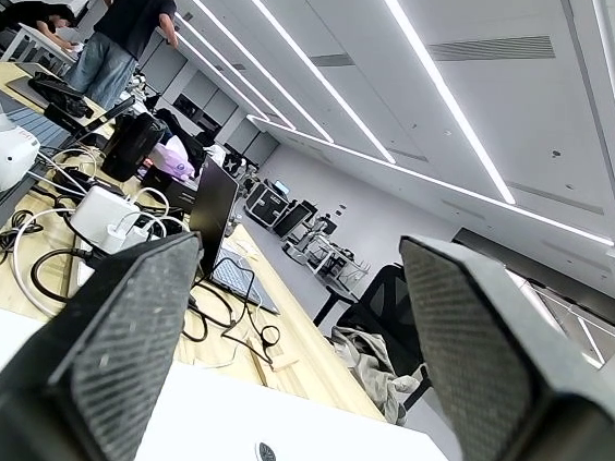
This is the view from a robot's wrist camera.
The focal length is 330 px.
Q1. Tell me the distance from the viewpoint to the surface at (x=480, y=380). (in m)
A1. about 0.063 m

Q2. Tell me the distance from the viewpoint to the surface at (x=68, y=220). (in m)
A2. about 0.478 m

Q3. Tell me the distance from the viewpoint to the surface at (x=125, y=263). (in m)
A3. about 0.070 m

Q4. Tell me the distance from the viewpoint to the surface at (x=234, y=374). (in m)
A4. about 0.523 m

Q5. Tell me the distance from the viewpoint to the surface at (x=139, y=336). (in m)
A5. about 0.067 m

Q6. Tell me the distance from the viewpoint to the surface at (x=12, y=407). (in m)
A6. about 0.043 m

